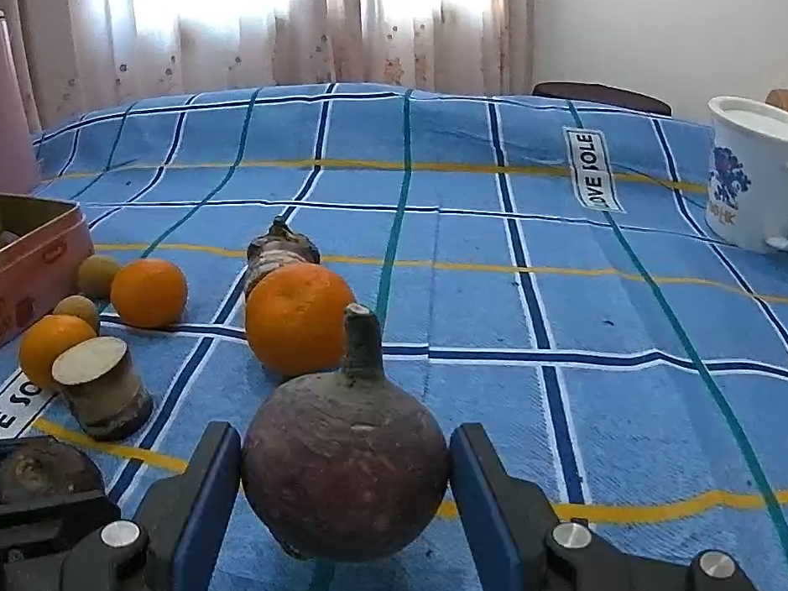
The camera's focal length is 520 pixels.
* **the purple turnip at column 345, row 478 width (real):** 0.05 metres
